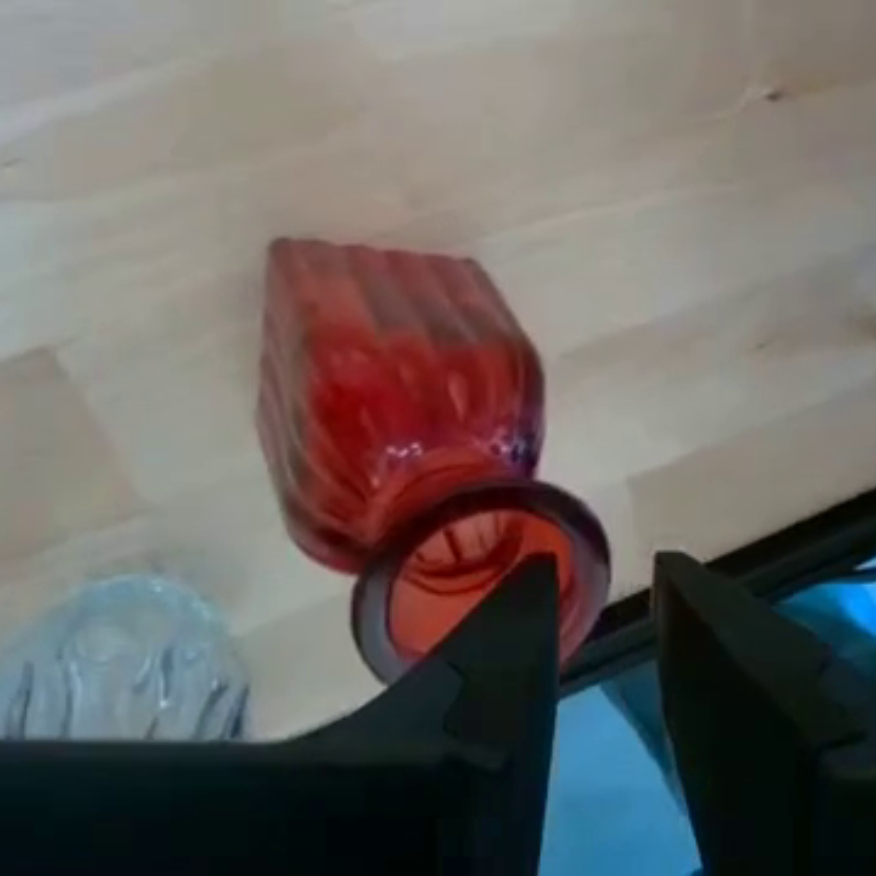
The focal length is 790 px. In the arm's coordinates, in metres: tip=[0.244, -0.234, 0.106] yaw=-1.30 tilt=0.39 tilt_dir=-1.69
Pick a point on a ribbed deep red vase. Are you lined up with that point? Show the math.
Ribbed deep red vase: pixel (390, 400)
Spot straight below the gripper: (415, 333)
Gap right in the picture ~ -0.020 m
Gap up in the picture ~ 0.014 m (as if seen from straight overhead; perspective puts the point's pixel below the landing spot)
Picture right, in the arm's axes = (cos(yaw), sin(yaw)) = (cos(-1.30), sin(-1.30)) = (0.267, -0.964)
Picture up, in the arm's axes = (-sin(yaw), cos(yaw)) = (0.964, 0.267)
Move = gap right * picture right + gap up * picture up = -0.020 * (0.267, -0.964) + 0.014 * (0.964, 0.267) = (0.008, 0.023) m
Goal = tip + move = (0.244, -0.234) + (0.008, 0.023) = (0.252, -0.211) m
Distance to move = sqrt(0.008**2 + 0.023**2) = 0.024 m
Lined up (within 0.02 m)? 0.024 >= 0.02, so no
